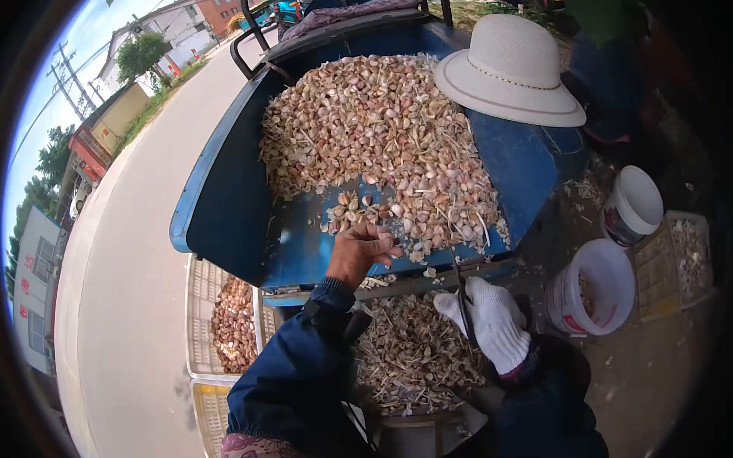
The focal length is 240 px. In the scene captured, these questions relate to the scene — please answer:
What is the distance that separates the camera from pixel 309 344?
0.290 metres

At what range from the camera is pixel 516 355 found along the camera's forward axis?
20.4cm

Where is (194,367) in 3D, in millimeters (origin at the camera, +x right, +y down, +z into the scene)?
(-615, 489, 573)

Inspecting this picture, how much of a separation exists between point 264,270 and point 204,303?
465 mm

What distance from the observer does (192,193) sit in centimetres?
42.2

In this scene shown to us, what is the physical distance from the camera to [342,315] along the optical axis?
341 mm

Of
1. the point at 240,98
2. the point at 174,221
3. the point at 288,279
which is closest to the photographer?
the point at 174,221

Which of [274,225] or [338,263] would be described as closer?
[338,263]

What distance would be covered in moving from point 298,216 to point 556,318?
859mm

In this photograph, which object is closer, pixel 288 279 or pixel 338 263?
pixel 338 263

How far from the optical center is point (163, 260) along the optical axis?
1.154 metres

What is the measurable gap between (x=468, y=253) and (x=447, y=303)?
234 mm

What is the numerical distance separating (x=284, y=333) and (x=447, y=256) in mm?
347

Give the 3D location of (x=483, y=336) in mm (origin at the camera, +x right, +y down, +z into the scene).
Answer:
(135, 124, 232)

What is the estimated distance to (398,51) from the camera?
1.089 m

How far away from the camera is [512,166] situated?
379mm

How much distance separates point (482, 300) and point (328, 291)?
20.7cm

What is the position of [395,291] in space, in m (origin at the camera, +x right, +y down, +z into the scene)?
(0.062, 0.132, 0.486)

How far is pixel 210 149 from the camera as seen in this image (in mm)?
505

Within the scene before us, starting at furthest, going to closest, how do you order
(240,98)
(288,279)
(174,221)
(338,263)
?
(240,98)
(288,279)
(174,221)
(338,263)

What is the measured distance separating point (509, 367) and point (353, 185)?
0.547m

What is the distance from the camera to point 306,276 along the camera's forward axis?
0.533 meters
